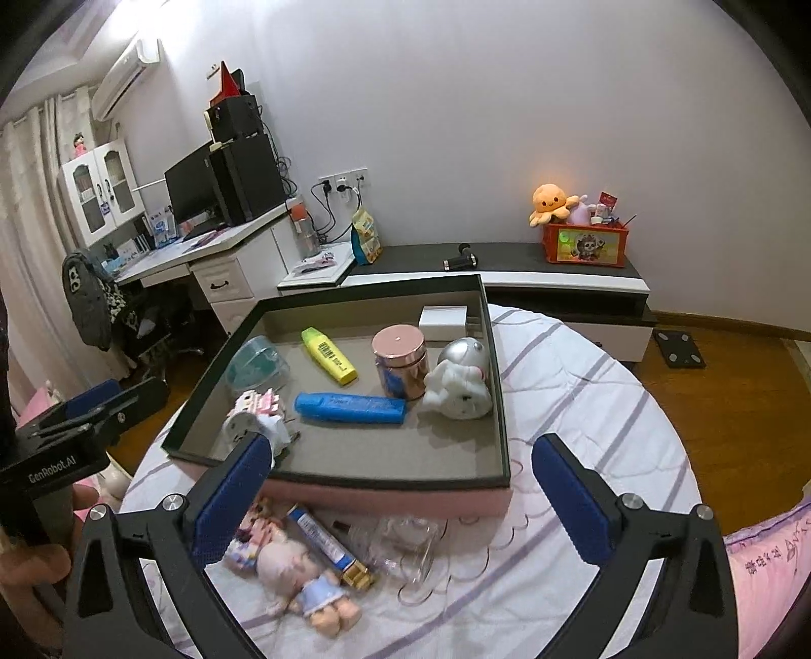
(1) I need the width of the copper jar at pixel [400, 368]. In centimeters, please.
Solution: 4.2
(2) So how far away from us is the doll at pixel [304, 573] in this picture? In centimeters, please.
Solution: 15.0
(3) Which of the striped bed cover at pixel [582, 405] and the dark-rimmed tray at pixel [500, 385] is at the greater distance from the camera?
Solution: striped bed cover
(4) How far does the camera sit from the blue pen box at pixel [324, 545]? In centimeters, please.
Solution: 17.1
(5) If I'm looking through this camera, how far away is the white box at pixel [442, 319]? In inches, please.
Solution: 12.6
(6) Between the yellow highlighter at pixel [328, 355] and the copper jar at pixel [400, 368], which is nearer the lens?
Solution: copper jar
